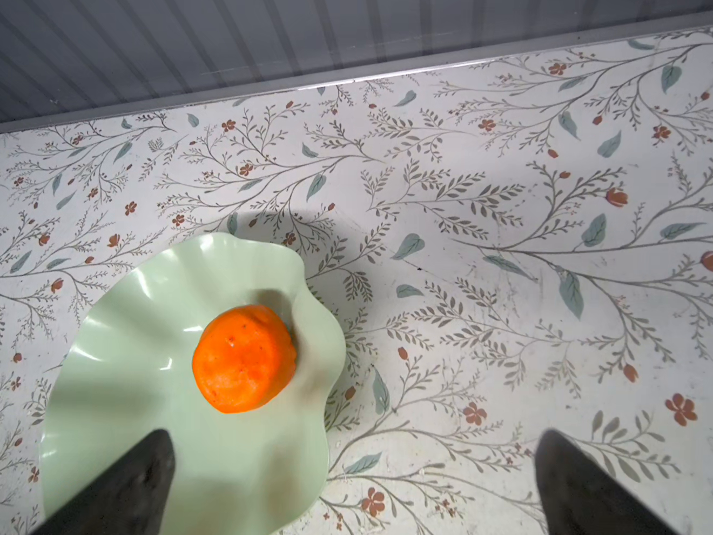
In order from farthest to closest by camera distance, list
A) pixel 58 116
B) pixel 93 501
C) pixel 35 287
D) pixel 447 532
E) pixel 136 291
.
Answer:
pixel 58 116 > pixel 35 287 > pixel 136 291 > pixel 447 532 > pixel 93 501

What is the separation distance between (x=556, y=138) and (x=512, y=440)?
0.245 m

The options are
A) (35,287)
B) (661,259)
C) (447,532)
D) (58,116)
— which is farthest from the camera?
(58,116)

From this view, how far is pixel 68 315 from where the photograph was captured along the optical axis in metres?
0.384

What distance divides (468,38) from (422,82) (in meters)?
0.086

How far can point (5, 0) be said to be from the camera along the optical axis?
0.406 meters

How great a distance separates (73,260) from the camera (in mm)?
411

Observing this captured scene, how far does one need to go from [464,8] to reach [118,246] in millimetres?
452

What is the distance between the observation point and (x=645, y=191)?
29.3 centimetres

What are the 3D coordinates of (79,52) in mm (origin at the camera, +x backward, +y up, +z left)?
(-464, 268, 367)

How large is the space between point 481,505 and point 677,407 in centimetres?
13.9

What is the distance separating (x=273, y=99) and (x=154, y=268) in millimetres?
241

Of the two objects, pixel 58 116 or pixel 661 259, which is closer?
pixel 661 259

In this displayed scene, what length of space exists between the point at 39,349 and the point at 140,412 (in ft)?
0.542

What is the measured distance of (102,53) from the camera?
464 millimetres

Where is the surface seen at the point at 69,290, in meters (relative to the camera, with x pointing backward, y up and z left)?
(-0.396, -0.022, 0.311)

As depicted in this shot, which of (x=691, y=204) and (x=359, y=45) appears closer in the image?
(x=691, y=204)

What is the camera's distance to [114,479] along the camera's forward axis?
0.078m

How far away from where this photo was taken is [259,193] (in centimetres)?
38.5

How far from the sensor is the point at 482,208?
1.052 ft

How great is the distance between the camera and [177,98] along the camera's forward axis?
1.616 ft

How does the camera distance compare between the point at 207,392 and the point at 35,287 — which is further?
the point at 35,287

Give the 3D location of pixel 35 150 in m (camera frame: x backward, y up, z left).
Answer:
(-0.507, 0.157, 0.456)
